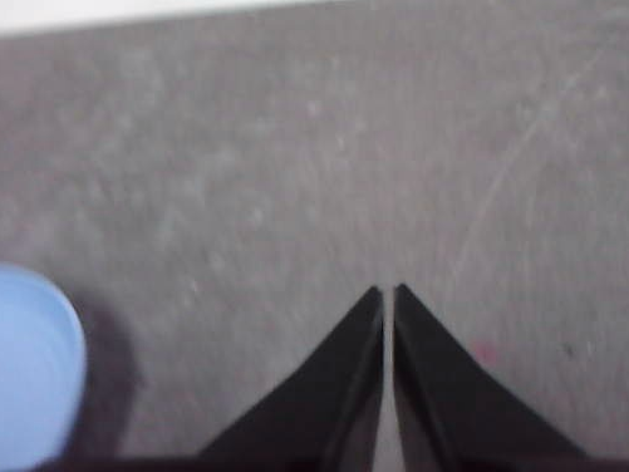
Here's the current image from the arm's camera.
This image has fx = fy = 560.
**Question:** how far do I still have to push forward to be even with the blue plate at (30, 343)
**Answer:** about 125 millimeters

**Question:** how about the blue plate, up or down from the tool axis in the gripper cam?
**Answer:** down

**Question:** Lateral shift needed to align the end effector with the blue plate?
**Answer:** 174 millimeters to the left

